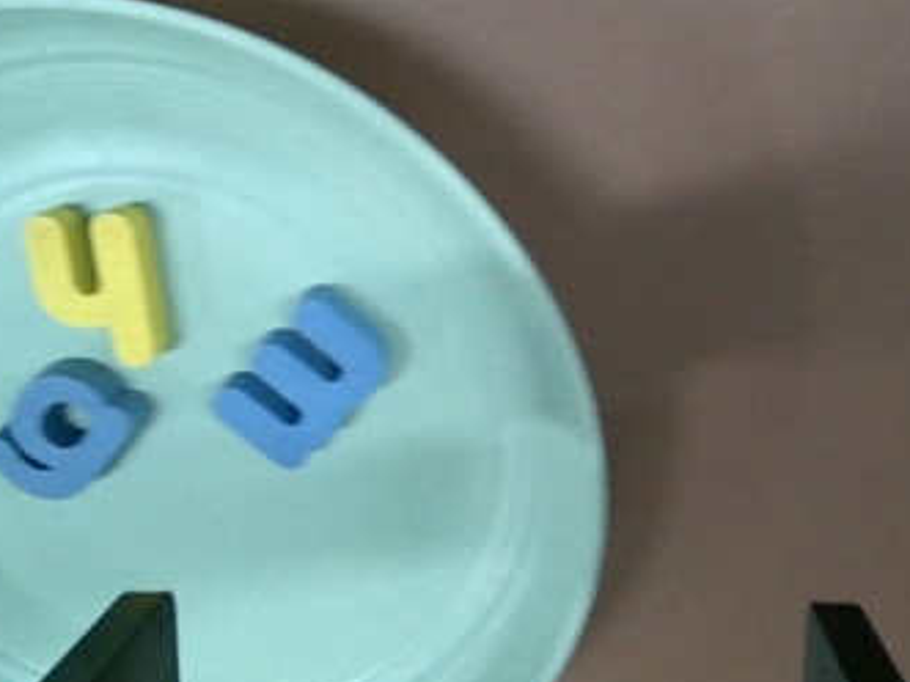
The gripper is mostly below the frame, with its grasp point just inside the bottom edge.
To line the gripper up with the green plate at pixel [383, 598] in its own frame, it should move 3.1cm left and 2.6cm down.
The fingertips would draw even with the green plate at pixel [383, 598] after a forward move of 8.2cm.
